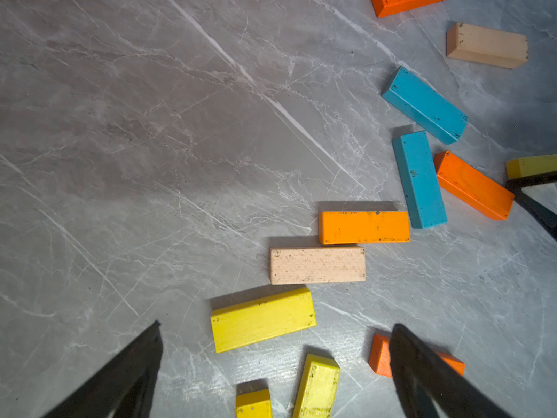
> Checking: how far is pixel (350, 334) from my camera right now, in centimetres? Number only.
22.6
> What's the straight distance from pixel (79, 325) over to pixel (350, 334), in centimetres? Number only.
23.7
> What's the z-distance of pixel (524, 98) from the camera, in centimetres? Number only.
27.2
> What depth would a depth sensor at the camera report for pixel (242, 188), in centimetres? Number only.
22.0
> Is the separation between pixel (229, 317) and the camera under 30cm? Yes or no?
Yes
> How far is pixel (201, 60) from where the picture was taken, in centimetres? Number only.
22.1
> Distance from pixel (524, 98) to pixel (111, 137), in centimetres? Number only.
44.5
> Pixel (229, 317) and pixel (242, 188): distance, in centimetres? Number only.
10.5
